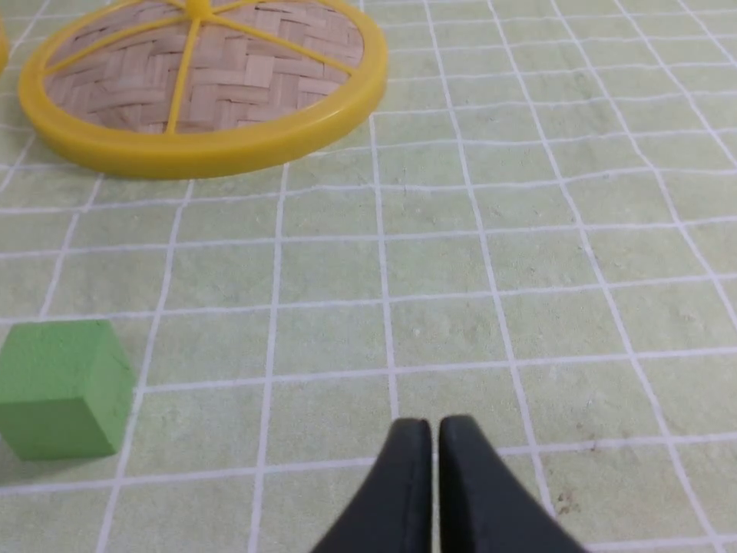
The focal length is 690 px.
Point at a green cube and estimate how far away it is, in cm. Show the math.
Position in the image: (56, 398)
Edge pixels: (54, 321), (60, 458)
Apparent size = √((60 − 54)² + (458 − 321)²) = 137 px
True size ≈ 4.8 cm
Distance = focal length × true size ÷ apparent size = 690 × 4.8 ÷ 137 = 24.2 cm
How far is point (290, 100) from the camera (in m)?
0.39
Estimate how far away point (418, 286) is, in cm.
30.9
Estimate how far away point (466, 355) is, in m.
0.28
